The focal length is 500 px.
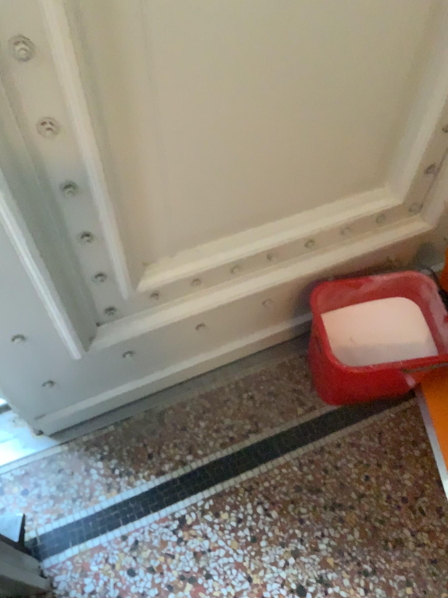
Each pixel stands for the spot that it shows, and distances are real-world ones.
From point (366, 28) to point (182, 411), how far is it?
92cm

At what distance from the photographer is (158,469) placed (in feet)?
3.86

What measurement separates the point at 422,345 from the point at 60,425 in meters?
0.88

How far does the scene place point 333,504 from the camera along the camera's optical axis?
114cm

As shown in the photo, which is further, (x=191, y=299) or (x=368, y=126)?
(x=191, y=299)

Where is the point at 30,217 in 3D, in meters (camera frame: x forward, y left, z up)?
(0.70, 0.27, 0.11)

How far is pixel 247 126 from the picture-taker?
773mm

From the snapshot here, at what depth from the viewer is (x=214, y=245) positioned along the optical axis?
3.18 feet

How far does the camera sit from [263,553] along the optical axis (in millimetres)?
1082

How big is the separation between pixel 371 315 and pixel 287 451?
1.27 ft

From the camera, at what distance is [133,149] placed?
726mm

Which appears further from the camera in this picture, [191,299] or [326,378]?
[326,378]

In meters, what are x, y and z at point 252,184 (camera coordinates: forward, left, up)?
(0.88, -0.05, 0.19)

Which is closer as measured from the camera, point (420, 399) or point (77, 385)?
point (77, 385)

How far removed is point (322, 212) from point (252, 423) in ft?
1.81

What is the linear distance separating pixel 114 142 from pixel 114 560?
2.86 feet

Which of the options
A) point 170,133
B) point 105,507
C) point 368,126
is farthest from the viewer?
point 105,507

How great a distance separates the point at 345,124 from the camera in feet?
2.81

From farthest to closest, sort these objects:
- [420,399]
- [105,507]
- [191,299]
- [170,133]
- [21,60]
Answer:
[420,399]
[105,507]
[191,299]
[170,133]
[21,60]

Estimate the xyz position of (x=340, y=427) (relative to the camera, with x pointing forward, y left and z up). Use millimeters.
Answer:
(1242, -292, -333)

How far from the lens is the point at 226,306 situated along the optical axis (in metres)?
1.14

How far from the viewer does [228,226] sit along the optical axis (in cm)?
95

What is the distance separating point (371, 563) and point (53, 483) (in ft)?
2.38
